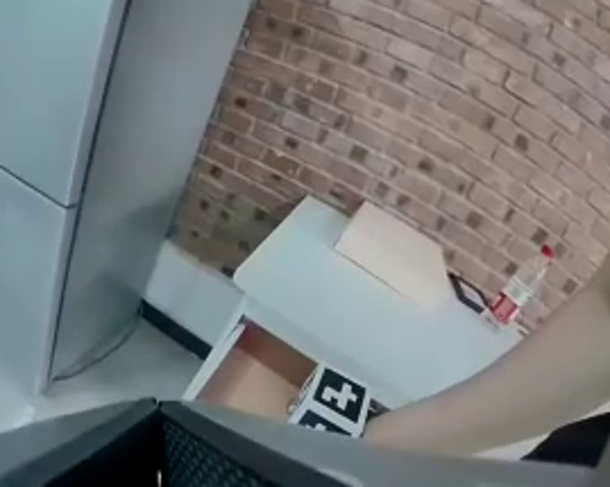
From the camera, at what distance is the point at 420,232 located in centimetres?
103.0

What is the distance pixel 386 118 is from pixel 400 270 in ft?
1.376

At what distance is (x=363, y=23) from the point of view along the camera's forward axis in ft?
2.850

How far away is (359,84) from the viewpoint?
3.032ft

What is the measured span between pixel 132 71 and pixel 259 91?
1.677 ft

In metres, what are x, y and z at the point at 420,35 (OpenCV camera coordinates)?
(0.332, -0.518, 0.861)

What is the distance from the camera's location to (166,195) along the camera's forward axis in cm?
92.0

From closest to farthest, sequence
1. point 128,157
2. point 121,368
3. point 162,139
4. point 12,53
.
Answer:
point 12,53 < point 128,157 < point 162,139 < point 121,368

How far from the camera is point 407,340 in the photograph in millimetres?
621

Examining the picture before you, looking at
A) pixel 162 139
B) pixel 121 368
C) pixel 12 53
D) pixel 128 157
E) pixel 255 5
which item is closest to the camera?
pixel 12 53

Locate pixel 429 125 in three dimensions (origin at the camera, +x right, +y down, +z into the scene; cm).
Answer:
(33.9, -29.9, 93.5)

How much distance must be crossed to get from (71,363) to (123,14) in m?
0.987

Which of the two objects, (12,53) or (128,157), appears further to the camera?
(128,157)

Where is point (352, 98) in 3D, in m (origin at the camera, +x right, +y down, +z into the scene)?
(0.144, -0.384, 0.939)

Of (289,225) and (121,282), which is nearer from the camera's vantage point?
(289,225)

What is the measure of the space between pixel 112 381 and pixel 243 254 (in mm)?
618

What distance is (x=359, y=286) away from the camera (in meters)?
0.683

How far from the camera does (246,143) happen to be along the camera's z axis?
1020 mm

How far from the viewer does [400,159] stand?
0.976 meters

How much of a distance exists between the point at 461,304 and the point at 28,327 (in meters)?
1.082

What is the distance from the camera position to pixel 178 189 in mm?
978

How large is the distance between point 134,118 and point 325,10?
24.50 inches

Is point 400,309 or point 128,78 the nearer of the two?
point 128,78
